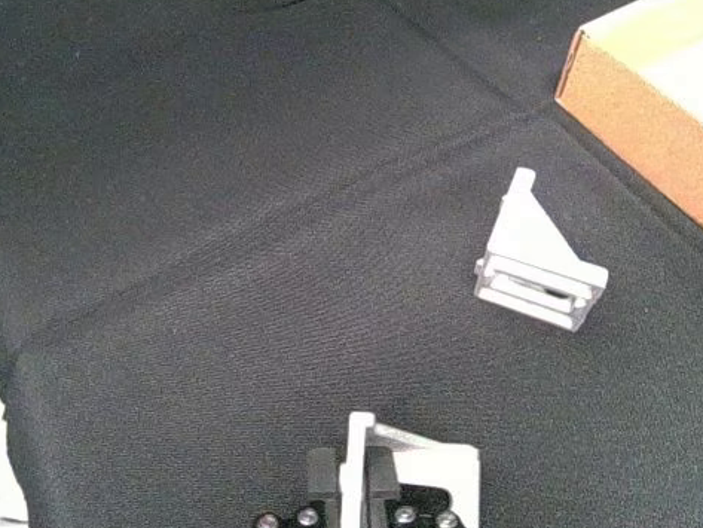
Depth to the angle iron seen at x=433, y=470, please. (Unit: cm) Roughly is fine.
~19 centimeters
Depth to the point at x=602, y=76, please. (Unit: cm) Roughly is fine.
~26 centimeters
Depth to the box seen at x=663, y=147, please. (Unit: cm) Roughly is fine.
~25 centimeters
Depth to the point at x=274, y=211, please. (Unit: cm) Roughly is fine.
~25 centimeters
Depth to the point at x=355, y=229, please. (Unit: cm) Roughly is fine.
~25 centimeters
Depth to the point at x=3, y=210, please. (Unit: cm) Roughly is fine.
~26 centimeters
